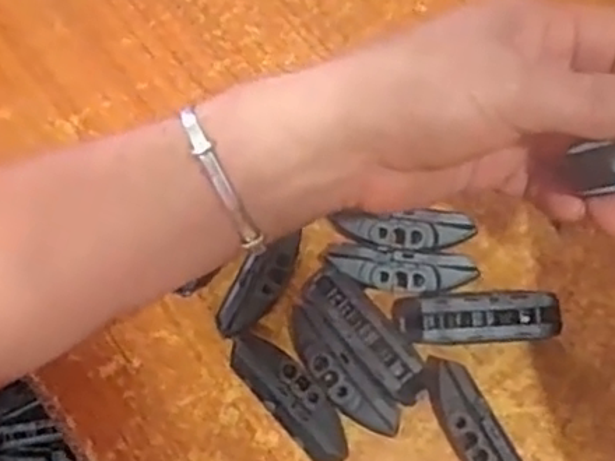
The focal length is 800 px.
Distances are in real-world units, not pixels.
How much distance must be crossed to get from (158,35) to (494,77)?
238 millimetres

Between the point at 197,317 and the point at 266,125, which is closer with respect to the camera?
the point at 266,125

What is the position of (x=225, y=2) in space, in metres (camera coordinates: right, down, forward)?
(-0.047, -0.130, 0.457)

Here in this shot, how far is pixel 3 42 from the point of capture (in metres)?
0.444

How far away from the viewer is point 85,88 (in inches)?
17.15

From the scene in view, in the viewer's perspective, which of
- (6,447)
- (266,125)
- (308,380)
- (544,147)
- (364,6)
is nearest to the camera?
(266,125)

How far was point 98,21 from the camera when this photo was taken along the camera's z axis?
0.450m

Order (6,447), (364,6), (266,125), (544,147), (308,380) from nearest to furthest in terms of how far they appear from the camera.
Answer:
(266,125), (544,147), (308,380), (364,6), (6,447)

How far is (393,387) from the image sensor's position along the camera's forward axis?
0.365m

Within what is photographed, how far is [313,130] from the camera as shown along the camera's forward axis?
0.276m

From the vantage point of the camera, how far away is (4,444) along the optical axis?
2.489 feet

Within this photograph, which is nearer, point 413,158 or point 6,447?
point 413,158

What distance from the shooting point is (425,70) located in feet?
0.887

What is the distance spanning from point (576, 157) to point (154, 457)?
224 mm

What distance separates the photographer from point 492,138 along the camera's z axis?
0.277 meters

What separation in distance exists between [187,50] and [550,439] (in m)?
0.274

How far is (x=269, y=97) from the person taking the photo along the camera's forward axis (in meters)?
0.280

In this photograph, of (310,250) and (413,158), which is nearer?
(413,158)

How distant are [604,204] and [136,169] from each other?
6.57 inches

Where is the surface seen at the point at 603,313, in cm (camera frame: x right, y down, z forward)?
(14.1, 4.0, 39.1)

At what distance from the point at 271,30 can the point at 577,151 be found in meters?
0.216

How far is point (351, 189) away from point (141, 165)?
7.6 centimetres

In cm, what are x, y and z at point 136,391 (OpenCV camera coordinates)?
(-8.1, 7.6, 37.8)
